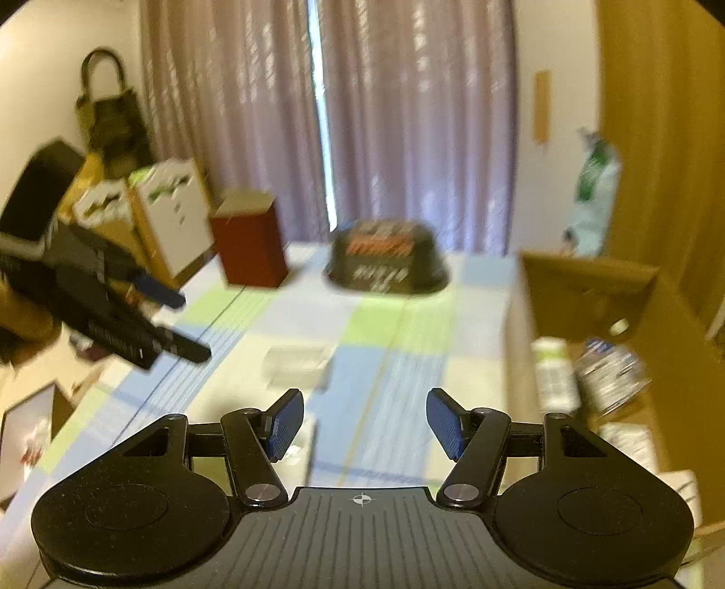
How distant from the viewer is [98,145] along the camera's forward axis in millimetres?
1163

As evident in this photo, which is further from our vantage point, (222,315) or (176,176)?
(176,176)

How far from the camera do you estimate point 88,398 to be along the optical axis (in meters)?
0.375

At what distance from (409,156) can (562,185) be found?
79.7cm

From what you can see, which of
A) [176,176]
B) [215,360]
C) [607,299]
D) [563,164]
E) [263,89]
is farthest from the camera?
[263,89]

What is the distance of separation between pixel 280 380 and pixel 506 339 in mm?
278

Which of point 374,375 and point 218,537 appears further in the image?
point 374,375

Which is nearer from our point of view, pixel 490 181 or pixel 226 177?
pixel 490 181

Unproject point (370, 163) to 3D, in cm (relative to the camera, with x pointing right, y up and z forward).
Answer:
(3.9, 65.6, 137.6)

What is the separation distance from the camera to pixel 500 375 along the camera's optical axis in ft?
1.233

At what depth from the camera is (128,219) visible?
922 mm

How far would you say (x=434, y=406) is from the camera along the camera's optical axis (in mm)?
126

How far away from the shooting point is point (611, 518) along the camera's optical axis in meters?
0.038

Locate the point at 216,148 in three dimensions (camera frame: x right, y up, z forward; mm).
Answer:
(-723, 827, 1437)

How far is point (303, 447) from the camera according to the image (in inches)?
12.24

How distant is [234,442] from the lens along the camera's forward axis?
0.079m

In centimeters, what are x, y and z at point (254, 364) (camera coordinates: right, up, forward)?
(-13.9, -6.6, 42.5)

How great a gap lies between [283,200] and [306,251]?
1.005 meters

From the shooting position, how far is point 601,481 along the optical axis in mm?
48

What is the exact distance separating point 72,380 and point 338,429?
39.29 inches

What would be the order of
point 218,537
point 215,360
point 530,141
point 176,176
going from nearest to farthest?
point 218,537, point 215,360, point 530,141, point 176,176

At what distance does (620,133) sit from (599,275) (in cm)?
33.3

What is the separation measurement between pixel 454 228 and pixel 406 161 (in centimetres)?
36.6
